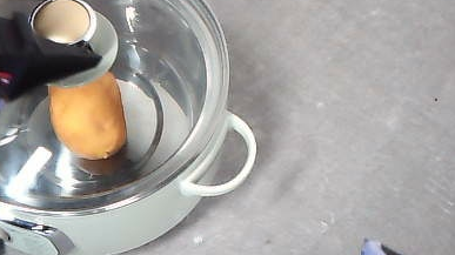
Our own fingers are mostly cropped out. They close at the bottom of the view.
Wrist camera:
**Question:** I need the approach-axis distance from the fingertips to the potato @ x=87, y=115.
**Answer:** Approx. 0.295 metres

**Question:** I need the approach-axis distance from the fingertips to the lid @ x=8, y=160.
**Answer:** Approx. 0.306 metres

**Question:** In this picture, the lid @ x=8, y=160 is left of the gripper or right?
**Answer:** Left

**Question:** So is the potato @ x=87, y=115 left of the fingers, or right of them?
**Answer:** Left

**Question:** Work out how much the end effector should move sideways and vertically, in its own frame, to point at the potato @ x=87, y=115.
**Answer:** 0.080 metres left, 0.057 metres down

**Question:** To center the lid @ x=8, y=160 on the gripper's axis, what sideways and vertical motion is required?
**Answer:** 0.152 metres left, 0.100 metres down

